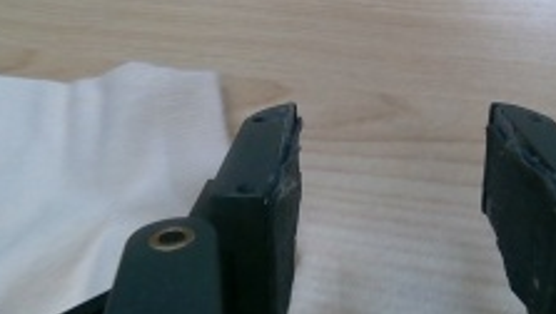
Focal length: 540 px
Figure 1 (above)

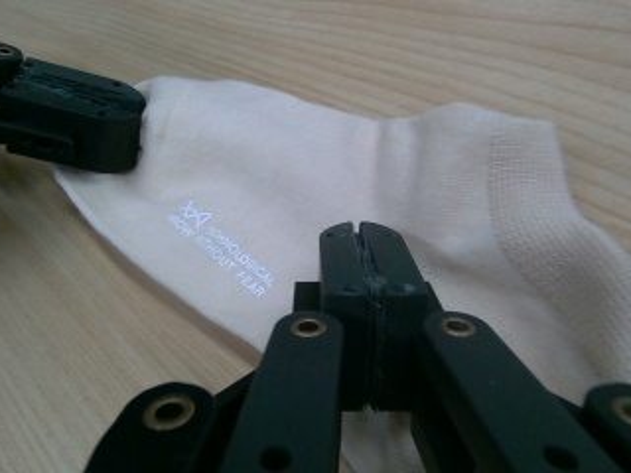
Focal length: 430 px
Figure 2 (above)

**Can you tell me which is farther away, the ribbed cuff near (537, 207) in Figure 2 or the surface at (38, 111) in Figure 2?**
surface at (38, 111) in Figure 2

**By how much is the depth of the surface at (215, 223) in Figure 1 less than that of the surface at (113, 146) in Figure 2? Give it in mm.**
71

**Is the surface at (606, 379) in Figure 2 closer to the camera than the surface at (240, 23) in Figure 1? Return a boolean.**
true

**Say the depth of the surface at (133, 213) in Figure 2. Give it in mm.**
144

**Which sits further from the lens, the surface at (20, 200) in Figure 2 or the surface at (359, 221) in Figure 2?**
surface at (20, 200) in Figure 2

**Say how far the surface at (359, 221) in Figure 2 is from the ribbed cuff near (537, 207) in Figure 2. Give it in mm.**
41

